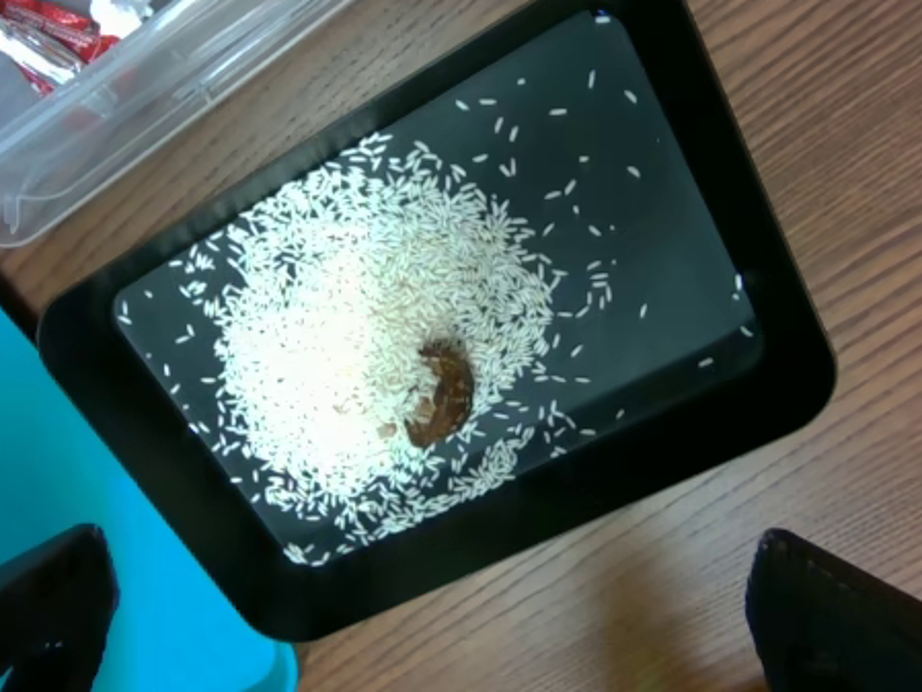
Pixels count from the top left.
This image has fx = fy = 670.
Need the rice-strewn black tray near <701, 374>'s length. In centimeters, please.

The true length of the rice-strewn black tray near <701, 374>, not its pixel size, is 27.2 cm.

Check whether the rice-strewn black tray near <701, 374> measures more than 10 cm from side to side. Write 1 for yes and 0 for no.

1

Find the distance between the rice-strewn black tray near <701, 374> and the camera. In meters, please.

The rice-strewn black tray near <701, 374> lies at roughly 0.294 m from the camera.

